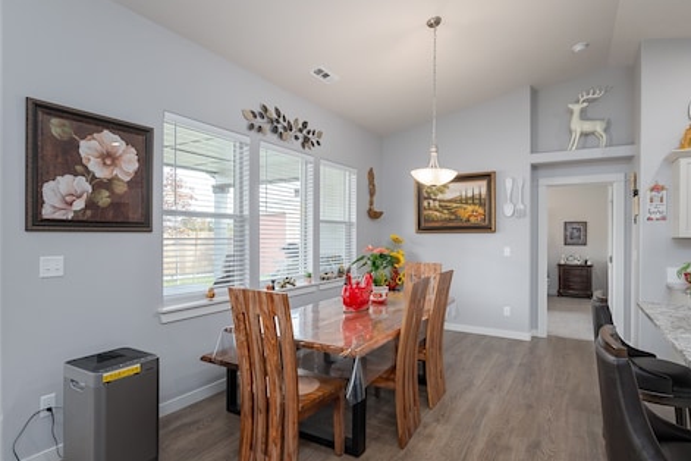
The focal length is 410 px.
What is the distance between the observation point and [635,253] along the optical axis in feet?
14.6

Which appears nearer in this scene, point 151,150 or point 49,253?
point 49,253

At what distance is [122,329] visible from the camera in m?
2.71

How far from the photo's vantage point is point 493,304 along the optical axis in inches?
211

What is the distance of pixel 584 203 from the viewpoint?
27.8ft

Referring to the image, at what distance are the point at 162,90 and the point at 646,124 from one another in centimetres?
438

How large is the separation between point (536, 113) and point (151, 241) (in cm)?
484

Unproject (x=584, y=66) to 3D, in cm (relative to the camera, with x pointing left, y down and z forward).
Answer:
(-276, -189, 473)

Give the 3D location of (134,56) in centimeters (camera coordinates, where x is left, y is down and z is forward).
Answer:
(147, -120, 281)

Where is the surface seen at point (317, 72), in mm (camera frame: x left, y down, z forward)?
(278, -1552, 4009)

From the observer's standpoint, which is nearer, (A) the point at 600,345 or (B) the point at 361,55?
(A) the point at 600,345

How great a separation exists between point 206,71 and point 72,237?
1695mm

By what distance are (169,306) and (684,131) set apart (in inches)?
189

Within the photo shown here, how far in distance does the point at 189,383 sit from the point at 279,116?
2595 mm

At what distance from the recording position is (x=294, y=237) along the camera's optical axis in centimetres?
444

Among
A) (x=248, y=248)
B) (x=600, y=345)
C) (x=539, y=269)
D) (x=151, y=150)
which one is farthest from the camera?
(x=539, y=269)

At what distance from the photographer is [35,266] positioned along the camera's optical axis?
90.0 inches

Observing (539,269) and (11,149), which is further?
(539,269)

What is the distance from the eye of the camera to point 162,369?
2978 mm

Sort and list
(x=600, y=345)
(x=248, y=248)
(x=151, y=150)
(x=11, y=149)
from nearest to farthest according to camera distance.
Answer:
(x=600, y=345)
(x=11, y=149)
(x=151, y=150)
(x=248, y=248)

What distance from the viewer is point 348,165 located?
5.36 metres

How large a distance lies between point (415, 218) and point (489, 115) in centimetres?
169

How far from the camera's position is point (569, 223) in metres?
8.60
